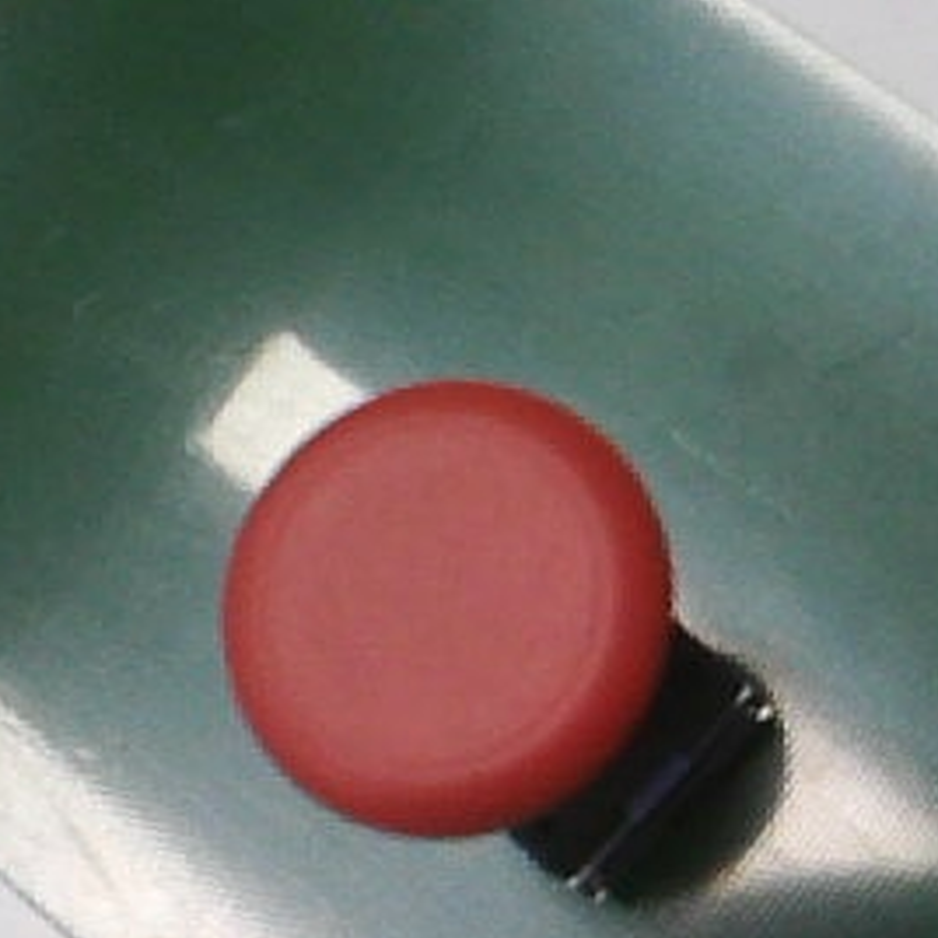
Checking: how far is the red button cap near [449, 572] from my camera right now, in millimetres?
121 millimetres
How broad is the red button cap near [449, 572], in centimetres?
3.3 centimetres
